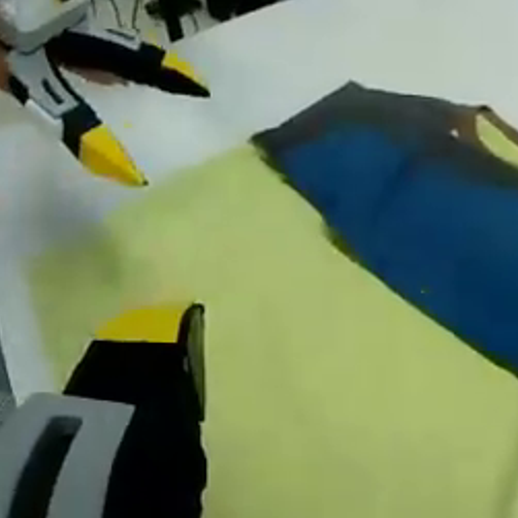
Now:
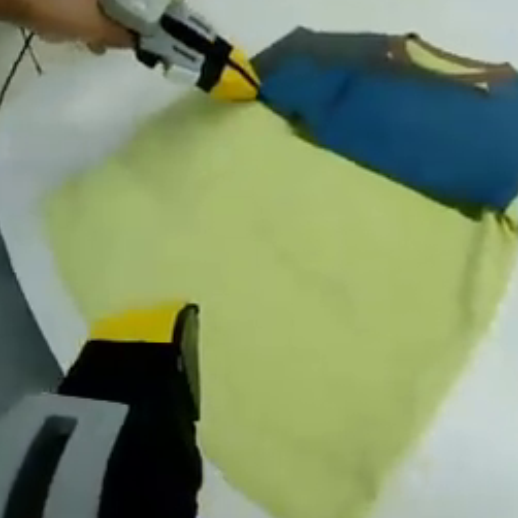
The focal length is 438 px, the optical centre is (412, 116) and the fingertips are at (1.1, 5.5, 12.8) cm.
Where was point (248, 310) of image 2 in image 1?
[258, 456]
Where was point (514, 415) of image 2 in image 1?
out of view
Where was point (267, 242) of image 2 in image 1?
[276, 383]
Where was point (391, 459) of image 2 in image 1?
out of view
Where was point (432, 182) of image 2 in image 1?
[489, 333]
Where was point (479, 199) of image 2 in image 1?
out of view
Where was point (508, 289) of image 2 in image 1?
out of view
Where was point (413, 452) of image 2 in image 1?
out of view
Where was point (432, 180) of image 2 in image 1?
[489, 330]
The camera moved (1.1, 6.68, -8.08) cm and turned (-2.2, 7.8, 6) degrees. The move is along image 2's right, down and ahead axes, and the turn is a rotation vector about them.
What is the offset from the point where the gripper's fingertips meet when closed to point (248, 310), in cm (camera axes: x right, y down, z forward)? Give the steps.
Same point in image 1: (258, 456)
Lens distortion: too large to triangulate
Estimated depth ~ 23.9 cm
Right of the camera ~ -10.1 cm
Down from the camera ~ 12.0 cm
From the fingertips = (right, down, depth) - fingertips = (-10.1, 12.0, 23.9) - (1.1, 5.5, 12.8) = (-11.2, 6.5, 11.1) cm
Would the fingertips close on that exact spot? no
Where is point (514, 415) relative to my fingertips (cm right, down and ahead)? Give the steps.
Same point in image 1: out of view, so can't triangulate
Estimated depth ~ 18.8 cm
Right of the camera ~ 5.4 cm
Down from the camera ~ 15.9 cm
From the fingertips = (right, down, depth) - fingertips = (5.4, 15.9, 18.8) - (1.1, 5.5, 12.8) = (4.3, 10.4, 6.0) cm
Would the fingertips close on that exact spot? no
